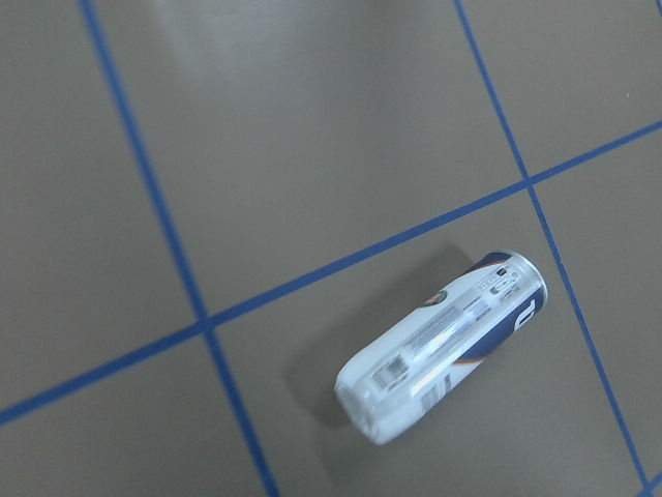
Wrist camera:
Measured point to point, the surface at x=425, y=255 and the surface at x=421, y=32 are 253 mm apart.
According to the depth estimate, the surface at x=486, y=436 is 506 mm from the camera.
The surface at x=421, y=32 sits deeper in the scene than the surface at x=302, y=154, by 77 mm.
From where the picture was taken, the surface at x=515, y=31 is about 602 mm away.
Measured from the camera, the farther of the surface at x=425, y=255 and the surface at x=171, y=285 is the surface at x=425, y=255.
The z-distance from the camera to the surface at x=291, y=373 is 433 mm.
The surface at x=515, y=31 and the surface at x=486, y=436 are 485 mm apart.
